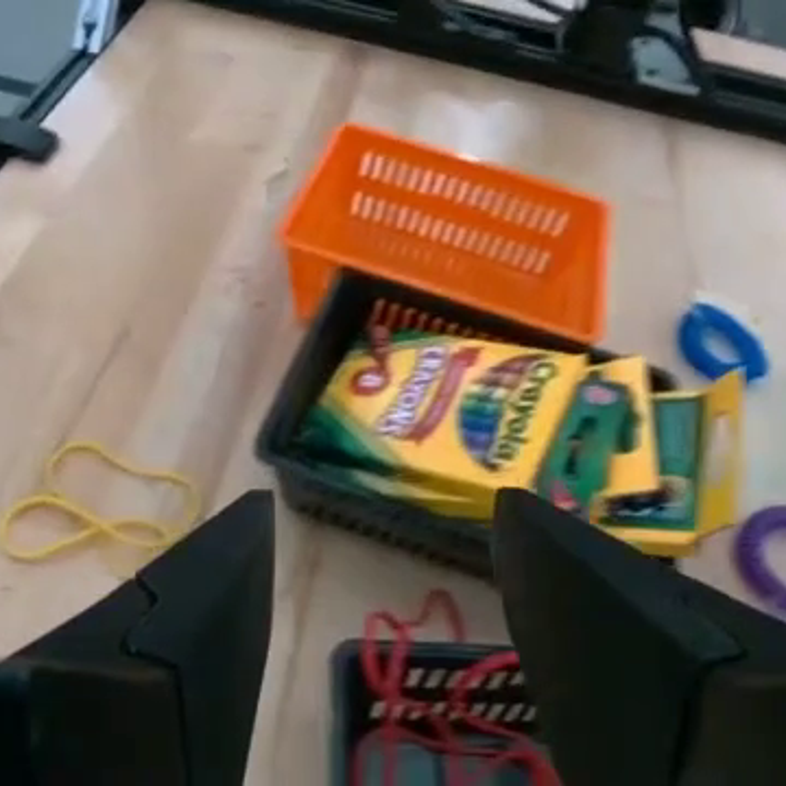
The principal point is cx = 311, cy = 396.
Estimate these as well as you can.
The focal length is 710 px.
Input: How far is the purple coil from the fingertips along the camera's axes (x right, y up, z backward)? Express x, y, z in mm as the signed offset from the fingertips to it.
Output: (209, -39, -218)
